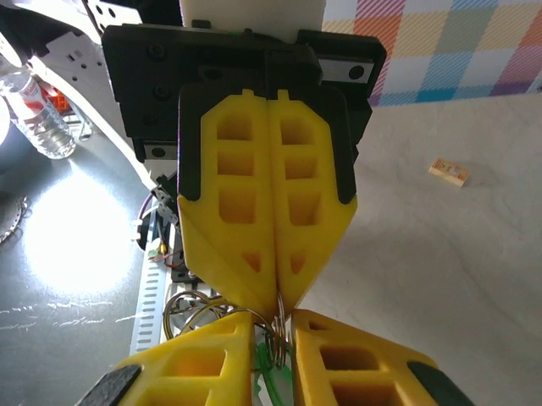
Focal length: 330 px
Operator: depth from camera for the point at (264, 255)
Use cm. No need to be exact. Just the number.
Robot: 9
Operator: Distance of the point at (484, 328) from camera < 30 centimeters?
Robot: No
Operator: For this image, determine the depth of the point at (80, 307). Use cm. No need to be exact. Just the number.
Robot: 49
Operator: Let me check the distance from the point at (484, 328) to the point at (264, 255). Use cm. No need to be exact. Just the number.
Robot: 49
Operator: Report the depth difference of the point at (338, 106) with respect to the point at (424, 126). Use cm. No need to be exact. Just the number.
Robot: -56
